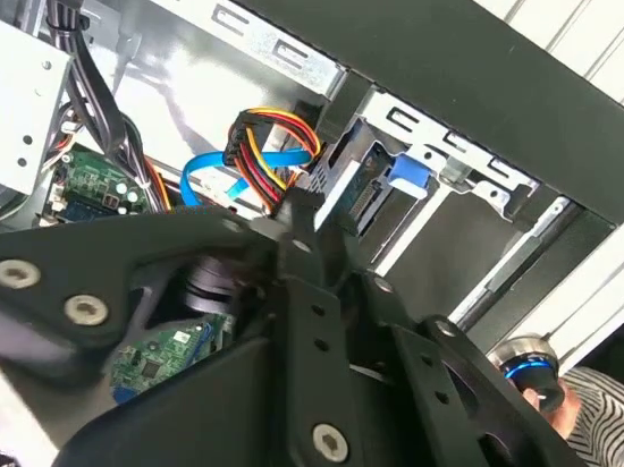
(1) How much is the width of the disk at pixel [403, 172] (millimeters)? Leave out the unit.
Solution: 17
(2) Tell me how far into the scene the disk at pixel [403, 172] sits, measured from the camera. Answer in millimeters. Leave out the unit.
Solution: 185
